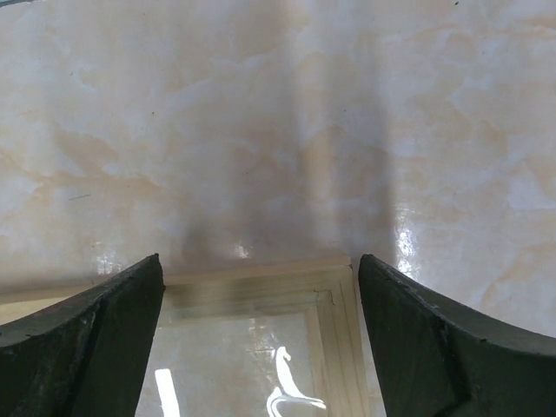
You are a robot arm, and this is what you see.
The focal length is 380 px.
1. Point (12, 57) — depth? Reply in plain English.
The scene depth at point (12, 57) is 0.156 meters.
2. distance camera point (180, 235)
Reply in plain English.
From the viewpoint of this photo, point (180, 235) is 0.159 meters away.
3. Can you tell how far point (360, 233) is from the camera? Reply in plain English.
Seen from the camera, point (360, 233) lies at a depth of 0.152 meters.
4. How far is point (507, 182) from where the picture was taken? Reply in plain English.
The camera sees point (507, 182) at a depth of 0.145 meters.
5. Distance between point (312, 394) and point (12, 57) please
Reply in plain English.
From point (312, 394) to point (12, 57) it is 0.194 meters.
